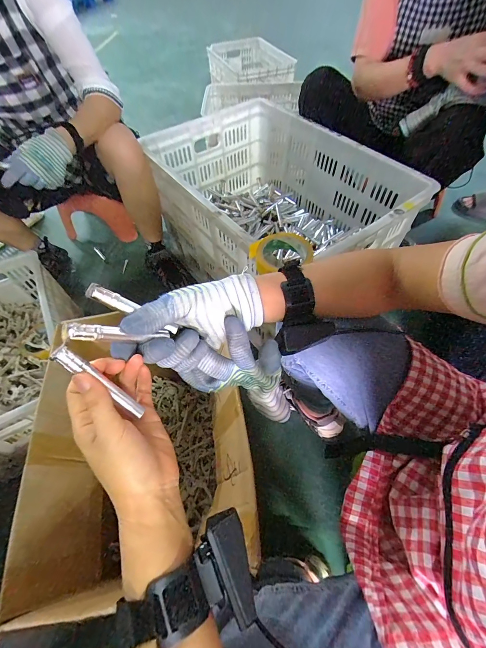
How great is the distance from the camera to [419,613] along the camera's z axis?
0.290m

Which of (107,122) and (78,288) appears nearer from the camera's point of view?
(107,122)

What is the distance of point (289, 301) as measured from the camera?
1.075ft

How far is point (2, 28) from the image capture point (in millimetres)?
590

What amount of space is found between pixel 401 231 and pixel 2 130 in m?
1.107

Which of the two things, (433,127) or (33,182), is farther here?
(433,127)

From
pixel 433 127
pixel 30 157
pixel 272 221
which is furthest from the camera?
pixel 272 221

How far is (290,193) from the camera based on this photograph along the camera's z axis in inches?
39.88

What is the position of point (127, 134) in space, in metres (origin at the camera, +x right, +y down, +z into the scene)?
(-0.282, -0.463, 0.696)

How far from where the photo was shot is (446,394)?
1.232ft

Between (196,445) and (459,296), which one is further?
(196,445)

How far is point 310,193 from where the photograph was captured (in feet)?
3.113

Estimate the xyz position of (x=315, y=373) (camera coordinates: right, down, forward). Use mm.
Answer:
(108, 74, 423)

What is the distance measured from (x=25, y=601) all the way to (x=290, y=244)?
59.9 cm

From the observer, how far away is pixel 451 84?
63.7 cm

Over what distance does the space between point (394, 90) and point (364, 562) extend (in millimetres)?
979

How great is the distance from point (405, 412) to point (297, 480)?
42.5 centimetres

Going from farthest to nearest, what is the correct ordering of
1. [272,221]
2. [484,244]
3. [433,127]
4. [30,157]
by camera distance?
[272,221], [433,127], [30,157], [484,244]

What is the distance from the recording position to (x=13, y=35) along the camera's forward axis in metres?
0.605

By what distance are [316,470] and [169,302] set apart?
639 millimetres

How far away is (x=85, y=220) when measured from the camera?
1188mm

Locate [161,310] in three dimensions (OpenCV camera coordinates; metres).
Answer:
(-0.077, -0.013, 0.269)

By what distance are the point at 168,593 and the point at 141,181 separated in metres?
0.818
